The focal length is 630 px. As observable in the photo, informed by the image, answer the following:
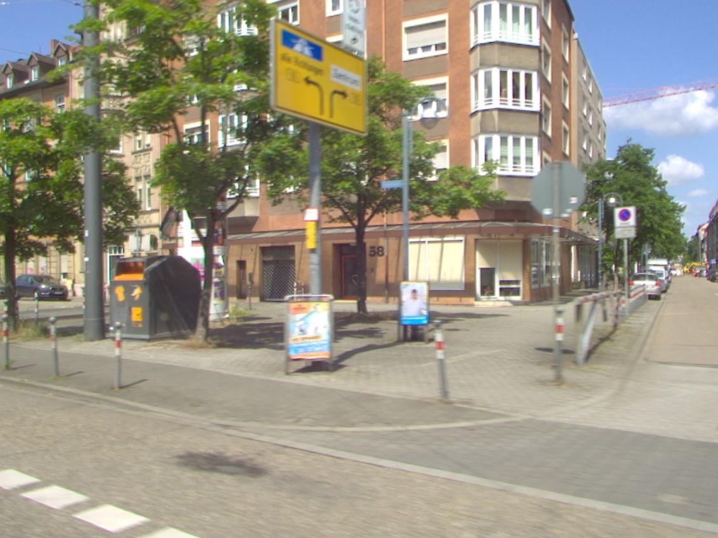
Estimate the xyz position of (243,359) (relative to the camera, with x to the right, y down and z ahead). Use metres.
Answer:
(-2.03, 1.54, 10.99)

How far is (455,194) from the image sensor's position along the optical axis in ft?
58.6

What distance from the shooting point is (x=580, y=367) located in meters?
9.91

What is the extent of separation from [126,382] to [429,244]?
2048 cm

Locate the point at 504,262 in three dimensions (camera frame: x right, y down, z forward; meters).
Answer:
(6.53, -0.26, 28.01)

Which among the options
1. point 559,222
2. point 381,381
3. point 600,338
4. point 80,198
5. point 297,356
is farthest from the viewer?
point 80,198

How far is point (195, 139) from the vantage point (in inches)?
471

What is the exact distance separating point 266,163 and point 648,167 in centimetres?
3622

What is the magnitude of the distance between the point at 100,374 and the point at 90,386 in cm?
95

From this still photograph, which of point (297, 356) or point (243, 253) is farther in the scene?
point (243, 253)

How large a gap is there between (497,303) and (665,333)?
11215 mm

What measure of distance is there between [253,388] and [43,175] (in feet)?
35.9

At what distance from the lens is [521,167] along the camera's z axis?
2662cm

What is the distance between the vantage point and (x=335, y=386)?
28.4ft

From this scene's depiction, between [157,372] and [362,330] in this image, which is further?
[362,330]

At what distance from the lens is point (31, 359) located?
11.5m

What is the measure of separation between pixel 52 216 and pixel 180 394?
8.41m

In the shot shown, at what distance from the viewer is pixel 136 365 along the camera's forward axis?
1052 cm

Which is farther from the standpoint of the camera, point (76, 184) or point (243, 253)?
point (243, 253)

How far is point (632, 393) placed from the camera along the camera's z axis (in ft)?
26.7

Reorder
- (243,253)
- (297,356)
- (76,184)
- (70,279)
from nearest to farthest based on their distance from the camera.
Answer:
1. (297,356)
2. (76,184)
3. (243,253)
4. (70,279)

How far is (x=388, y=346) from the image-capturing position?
12736 mm

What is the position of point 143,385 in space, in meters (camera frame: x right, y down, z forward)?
(-3.07, 1.60, 8.87)
